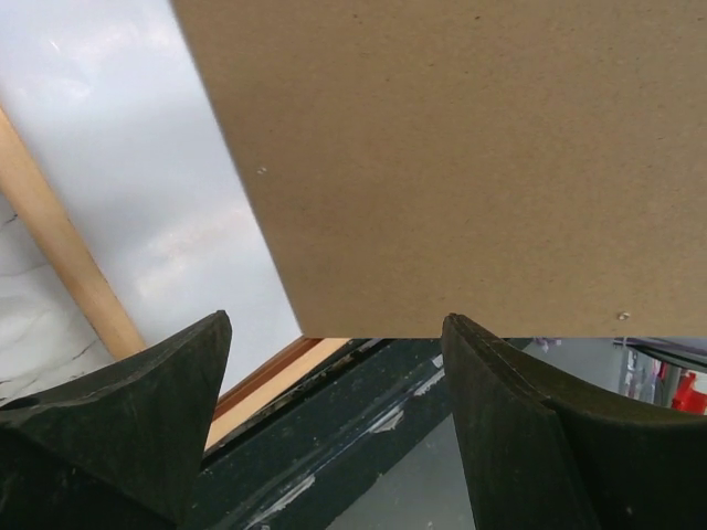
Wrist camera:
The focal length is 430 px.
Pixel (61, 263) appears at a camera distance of 17.9 cm.
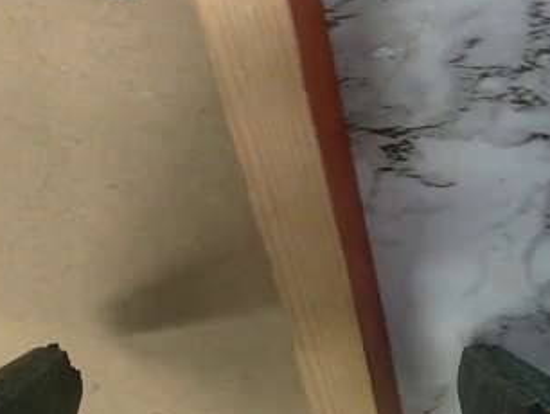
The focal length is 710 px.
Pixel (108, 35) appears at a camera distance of 13.2 cm.
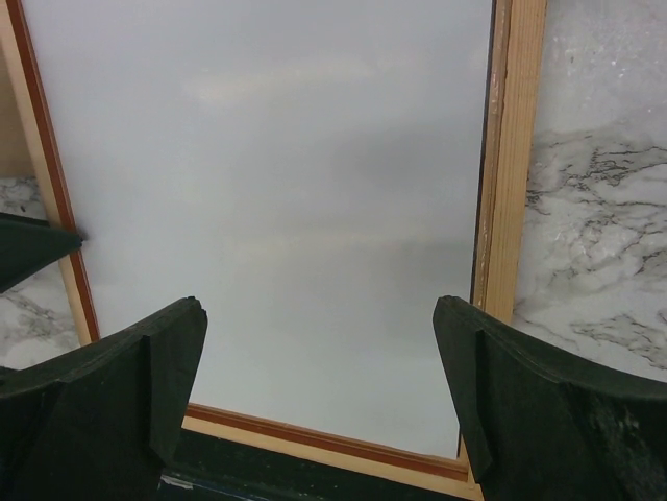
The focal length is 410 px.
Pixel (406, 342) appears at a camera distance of 26.7 cm.
